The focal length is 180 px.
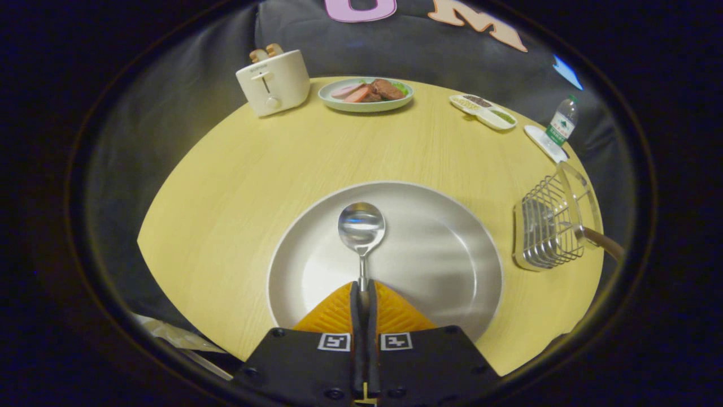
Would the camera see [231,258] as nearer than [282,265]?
No

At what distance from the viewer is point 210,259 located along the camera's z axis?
18.3cm

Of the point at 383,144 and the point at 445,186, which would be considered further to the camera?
the point at 383,144

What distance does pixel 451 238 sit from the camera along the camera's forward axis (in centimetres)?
17.6

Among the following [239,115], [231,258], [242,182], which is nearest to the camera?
[231,258]

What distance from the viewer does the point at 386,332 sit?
0.246 ft

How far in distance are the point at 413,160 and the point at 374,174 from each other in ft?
0.208

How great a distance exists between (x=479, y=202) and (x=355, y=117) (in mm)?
273

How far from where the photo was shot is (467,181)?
0.225 m

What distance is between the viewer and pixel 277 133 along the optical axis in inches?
12.08

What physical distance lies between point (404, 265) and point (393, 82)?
0.464 m

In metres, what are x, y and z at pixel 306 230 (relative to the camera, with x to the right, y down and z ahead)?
(-0.058, 0.023, 0.178)

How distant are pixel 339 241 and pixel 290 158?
0.590ft

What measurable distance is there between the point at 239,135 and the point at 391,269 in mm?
446

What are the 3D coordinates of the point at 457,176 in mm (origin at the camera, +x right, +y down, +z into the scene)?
(127, -55, 230)

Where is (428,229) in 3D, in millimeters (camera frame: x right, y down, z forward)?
(65, 22, 184)

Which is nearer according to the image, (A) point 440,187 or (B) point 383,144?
(A) point 440,187

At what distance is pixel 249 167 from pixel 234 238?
0.147 m

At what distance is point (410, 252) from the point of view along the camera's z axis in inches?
6.84

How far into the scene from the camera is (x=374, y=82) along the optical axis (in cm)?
33.2

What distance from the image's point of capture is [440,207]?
184 mm

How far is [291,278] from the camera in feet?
0.520

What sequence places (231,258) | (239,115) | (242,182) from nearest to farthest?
(231,258) → (242,182) → (239,115)
